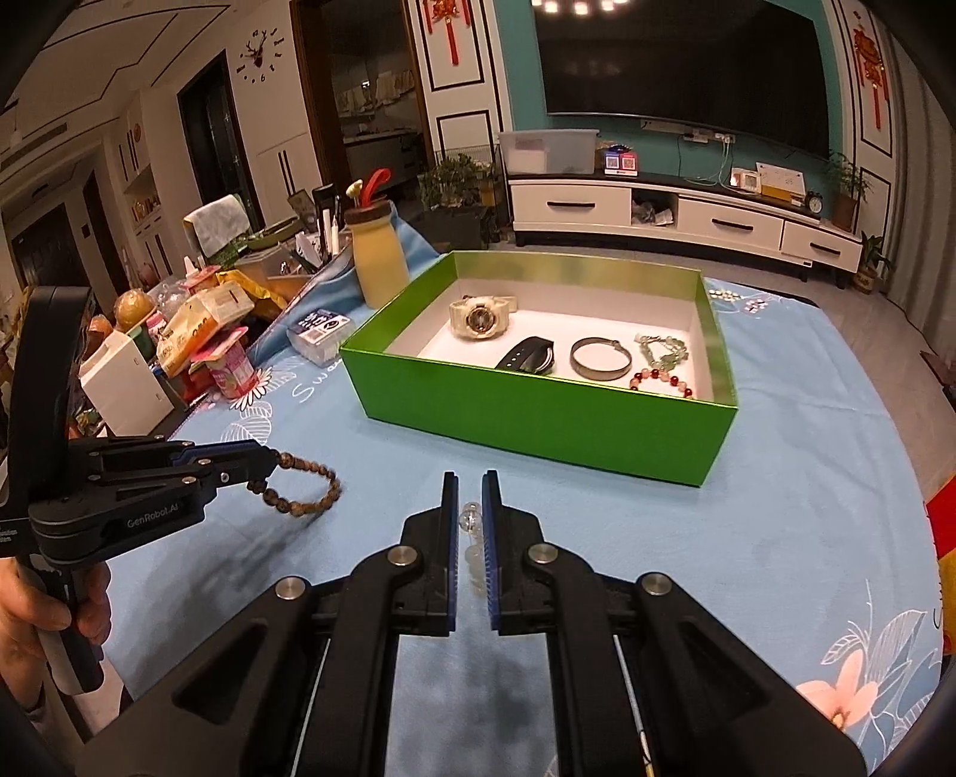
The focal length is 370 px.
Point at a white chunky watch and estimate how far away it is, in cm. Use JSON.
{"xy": [476, 317], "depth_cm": 36.7}
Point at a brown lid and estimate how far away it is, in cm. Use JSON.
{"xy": [380, 208], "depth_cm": 40.8}
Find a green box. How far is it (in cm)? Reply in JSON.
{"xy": [562, 419], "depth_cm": 22.0}
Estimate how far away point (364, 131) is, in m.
3.166
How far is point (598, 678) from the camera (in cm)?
3.9
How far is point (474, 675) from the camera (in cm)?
14.7
